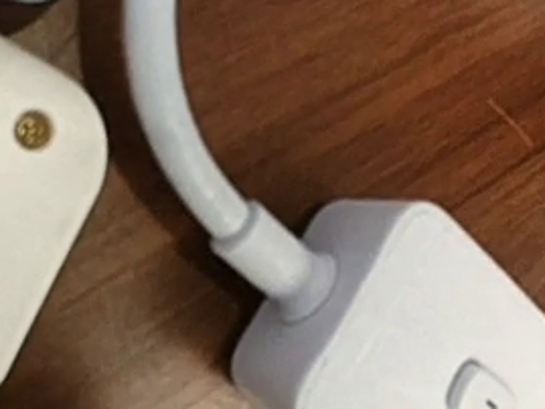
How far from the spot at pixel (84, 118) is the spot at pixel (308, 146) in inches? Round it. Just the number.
2
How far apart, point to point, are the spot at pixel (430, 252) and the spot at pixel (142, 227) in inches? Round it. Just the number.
2
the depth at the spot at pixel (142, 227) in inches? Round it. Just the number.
4
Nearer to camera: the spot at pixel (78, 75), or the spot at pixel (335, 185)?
spot at pixel (78, 75)
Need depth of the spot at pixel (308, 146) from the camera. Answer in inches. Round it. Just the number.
5
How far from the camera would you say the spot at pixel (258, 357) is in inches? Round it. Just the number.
4
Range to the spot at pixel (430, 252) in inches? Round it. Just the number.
4
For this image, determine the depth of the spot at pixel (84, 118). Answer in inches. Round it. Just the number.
4
